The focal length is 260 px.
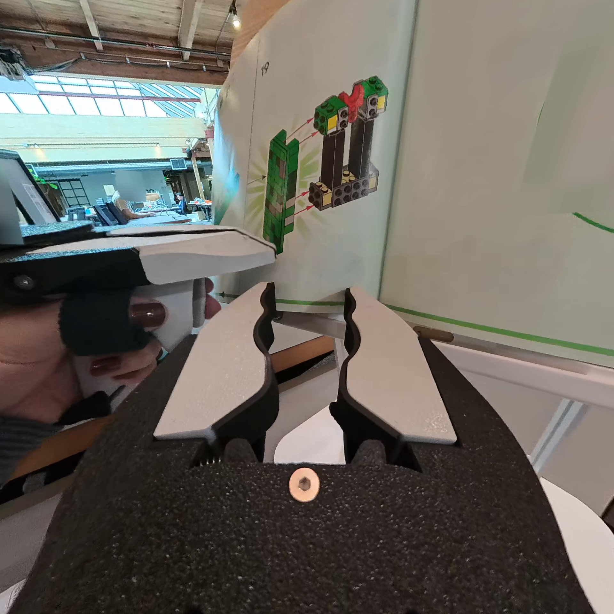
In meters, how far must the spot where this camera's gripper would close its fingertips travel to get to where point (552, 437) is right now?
0.175

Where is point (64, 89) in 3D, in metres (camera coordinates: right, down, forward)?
(-4.379, -3.934, 4.657)

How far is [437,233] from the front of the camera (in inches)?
4.93

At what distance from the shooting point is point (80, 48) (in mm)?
3955

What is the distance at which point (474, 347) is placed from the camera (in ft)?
0.392

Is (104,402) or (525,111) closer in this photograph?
(525,111)

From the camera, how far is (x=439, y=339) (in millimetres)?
129

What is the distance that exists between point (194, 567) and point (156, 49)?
657.8 cm

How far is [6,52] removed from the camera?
3.368 meters

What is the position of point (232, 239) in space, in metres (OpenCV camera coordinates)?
(-0.034, -0.031, 0.117)

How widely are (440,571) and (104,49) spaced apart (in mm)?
6590

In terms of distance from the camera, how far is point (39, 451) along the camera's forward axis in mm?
242

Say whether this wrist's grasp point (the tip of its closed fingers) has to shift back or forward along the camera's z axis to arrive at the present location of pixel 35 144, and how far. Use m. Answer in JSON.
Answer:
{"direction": "forward", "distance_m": 4.558}

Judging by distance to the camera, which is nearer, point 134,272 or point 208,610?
point 208,610

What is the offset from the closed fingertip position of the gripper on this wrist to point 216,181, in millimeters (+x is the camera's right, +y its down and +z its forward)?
(-73, -91, 65)

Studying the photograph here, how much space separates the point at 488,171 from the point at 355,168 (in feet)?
0.194

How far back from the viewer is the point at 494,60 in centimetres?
10.7

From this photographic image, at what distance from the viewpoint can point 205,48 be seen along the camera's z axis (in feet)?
15.254

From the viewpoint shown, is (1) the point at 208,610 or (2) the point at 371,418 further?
(2) the point at 371,418

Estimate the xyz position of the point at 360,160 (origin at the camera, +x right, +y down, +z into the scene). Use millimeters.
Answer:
(27, -74, 131)

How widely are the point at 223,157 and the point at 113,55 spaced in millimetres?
6318

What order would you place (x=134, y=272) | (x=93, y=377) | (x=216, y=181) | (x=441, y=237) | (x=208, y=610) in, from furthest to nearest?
1. (x=216, y=181)
2. (x=93, y=377)
3. (x=441, y=237)
4. (x=134, y=272)
5. (x=208, y=610)

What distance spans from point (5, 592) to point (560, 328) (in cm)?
36.0

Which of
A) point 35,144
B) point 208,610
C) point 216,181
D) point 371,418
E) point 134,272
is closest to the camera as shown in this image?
point 208,610

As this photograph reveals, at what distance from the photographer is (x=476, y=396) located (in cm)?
7.1

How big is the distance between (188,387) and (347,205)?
0.112 m

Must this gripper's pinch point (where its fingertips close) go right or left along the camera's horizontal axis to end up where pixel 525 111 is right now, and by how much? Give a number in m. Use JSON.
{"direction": "right", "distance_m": 0.087}
